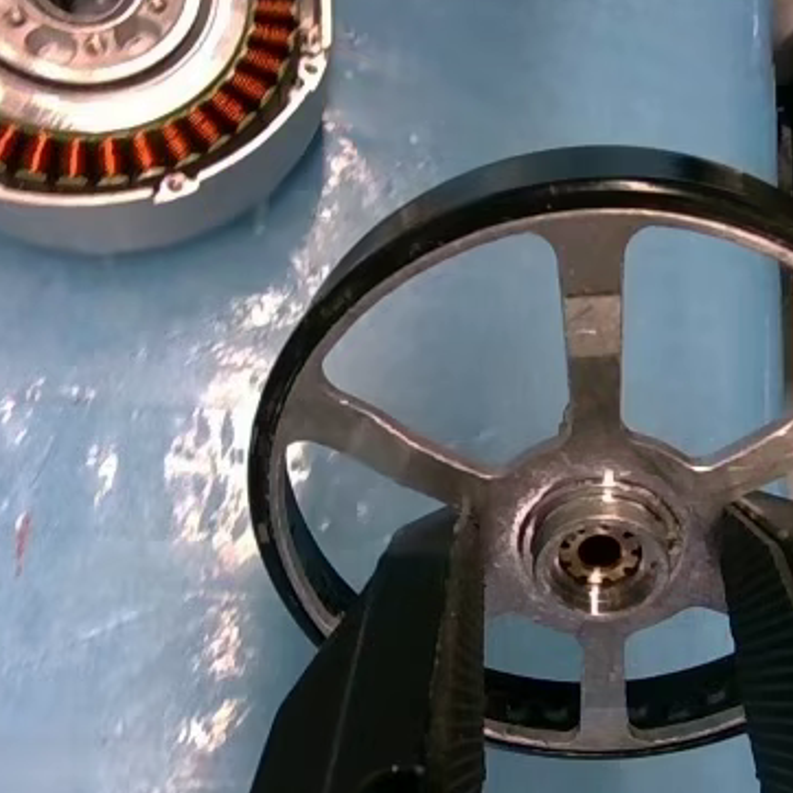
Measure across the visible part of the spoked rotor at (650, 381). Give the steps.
Actual span ≈ 5.5 cm
Edges: (517, 615), (763, 185)
Apparent span = √((763 - 517)² + (615 - 185)²) = 495 px
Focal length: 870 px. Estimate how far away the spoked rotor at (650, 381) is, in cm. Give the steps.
Depth = focal length · actual span / apparent span = 870 · 5.5 / 495 = 9.7 cm
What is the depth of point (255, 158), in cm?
15.6
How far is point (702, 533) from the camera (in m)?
0.098
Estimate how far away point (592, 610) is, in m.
0.100
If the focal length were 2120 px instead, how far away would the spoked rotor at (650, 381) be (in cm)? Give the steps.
Depth = focal length · actual span / apparent span = 2120 · 5.5 / 495 = 23.6 cm
